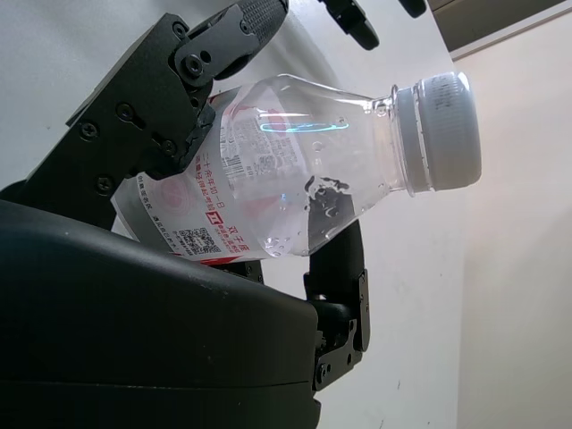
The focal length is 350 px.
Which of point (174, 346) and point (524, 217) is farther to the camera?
point (524, 217)

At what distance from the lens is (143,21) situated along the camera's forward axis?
0.718ft

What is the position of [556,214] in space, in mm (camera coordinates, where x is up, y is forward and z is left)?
(3, 782, -591)

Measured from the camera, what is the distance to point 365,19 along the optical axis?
1.129 ft

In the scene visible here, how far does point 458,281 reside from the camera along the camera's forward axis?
69.9 centimetres

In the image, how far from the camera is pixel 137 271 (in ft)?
0.185

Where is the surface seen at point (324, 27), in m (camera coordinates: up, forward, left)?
(0.215, 0.399, -0.036)

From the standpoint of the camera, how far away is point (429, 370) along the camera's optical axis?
52.0cm

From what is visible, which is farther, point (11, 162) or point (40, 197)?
point (11, 162)

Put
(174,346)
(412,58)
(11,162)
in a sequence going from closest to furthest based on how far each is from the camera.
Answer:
(174,346) < (11,162) < (412,58)

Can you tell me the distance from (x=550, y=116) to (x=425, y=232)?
53.9cm

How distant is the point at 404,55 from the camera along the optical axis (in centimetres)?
61.7

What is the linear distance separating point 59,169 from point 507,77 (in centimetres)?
110.0

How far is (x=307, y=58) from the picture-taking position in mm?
363

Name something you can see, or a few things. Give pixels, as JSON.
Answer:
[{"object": "bottle", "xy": [295, 188]}]

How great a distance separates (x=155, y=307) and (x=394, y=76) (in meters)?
0.595

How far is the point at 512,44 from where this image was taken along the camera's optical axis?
92.6 centimetres

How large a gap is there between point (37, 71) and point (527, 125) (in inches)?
39.28
